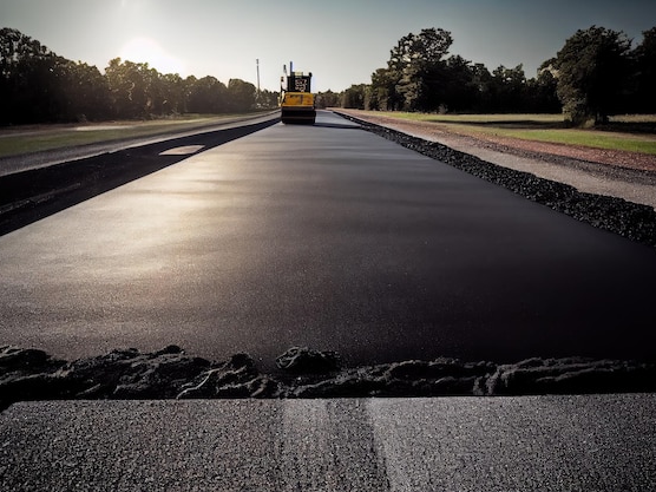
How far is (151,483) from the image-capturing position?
2.17 metres

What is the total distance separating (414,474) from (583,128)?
3875cm

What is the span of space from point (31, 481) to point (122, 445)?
0.42 meters

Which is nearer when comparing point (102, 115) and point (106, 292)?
point (106, 292)

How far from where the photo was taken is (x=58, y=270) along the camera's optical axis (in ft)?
17.1

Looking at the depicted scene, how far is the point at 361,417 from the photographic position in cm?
275

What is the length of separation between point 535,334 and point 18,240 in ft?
22.4

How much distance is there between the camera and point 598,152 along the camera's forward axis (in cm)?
1895

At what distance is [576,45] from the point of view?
117ft

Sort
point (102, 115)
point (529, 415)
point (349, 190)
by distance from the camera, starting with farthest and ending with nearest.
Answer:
point (102, 115), point (349, 190), point (529, 415)

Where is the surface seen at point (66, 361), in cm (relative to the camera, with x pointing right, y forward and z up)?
(-197, 336, -87)

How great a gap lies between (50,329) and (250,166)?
1090cm

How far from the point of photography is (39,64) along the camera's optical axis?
2008 inches

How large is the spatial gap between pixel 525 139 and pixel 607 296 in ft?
81.0

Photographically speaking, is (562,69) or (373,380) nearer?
(373,380)

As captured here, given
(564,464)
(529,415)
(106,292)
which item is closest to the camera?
(564,464)

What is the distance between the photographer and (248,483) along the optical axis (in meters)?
2.19

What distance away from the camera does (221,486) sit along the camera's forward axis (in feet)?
7.07

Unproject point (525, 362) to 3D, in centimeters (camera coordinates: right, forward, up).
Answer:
(152, 344, -90)

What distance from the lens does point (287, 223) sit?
24.4 ft

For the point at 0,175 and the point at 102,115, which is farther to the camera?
the point at 102,115

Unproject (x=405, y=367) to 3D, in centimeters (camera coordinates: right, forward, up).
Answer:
(57, 333, -90)

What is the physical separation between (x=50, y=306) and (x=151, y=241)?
225cm
